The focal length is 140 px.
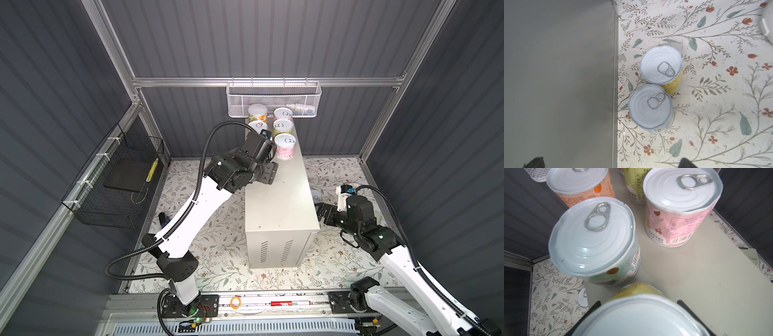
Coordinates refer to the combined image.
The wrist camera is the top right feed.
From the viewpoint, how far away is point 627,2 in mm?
451

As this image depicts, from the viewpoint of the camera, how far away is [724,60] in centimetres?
30.4

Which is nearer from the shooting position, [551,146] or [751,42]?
[551,146]

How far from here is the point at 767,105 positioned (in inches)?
10.26

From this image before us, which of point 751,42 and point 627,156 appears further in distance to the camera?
point 751,42

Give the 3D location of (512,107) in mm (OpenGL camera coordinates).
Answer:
(-110, -20, -100)

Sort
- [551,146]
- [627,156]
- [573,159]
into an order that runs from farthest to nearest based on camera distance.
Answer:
[627,156]
[573,159]
[551,146]

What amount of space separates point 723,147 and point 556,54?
288 mm

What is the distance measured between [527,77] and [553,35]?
6.9 centimetres

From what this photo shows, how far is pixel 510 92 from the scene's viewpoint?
100mm

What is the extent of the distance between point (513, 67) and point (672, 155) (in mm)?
270

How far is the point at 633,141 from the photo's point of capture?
11.25 inches

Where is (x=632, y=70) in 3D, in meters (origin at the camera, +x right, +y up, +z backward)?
(-0.018, 0.033, -0.352)

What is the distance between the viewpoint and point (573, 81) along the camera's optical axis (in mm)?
187

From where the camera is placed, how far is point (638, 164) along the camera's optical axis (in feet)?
0.88

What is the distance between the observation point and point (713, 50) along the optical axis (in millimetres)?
317

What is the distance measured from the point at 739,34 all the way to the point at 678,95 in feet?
0.53

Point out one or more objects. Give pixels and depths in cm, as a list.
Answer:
- floor mat (718, 137): 25.7 cm
